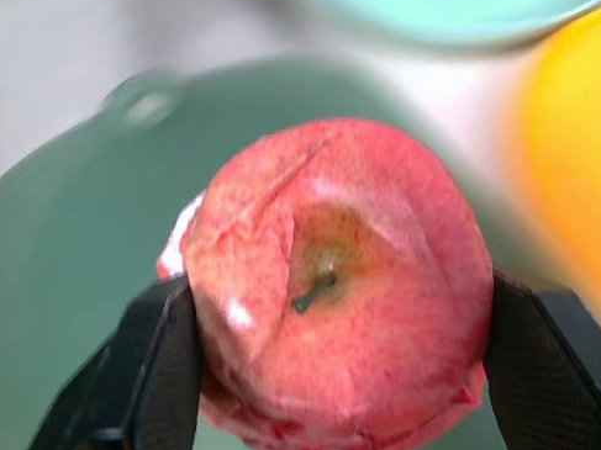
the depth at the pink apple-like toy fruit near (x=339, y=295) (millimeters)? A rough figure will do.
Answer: 86
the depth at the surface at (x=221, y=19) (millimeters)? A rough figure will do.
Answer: 262
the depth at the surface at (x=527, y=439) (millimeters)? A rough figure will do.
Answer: 74
